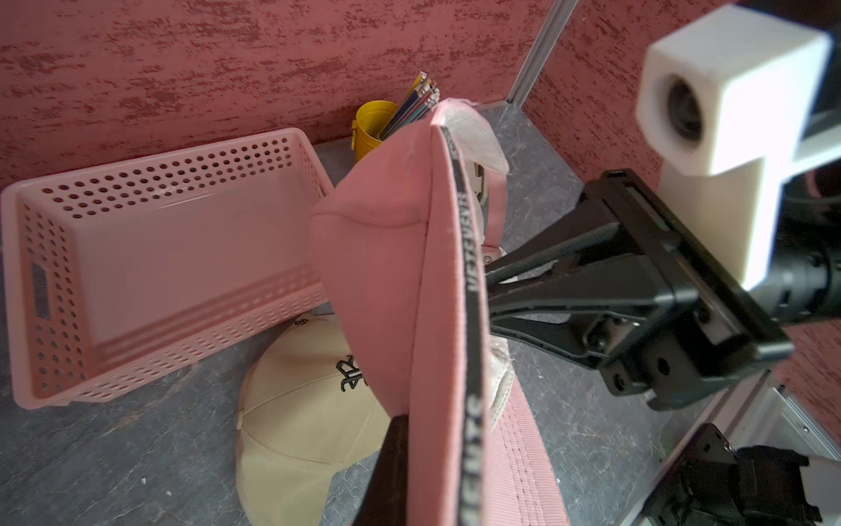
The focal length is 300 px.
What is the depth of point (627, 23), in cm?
56.6
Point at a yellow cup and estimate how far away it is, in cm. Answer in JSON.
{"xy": [375, 114], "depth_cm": 49.6}
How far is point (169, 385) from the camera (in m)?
0.354
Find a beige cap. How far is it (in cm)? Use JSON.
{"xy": [313, 421], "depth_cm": 29.7}
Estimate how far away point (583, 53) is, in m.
0.646
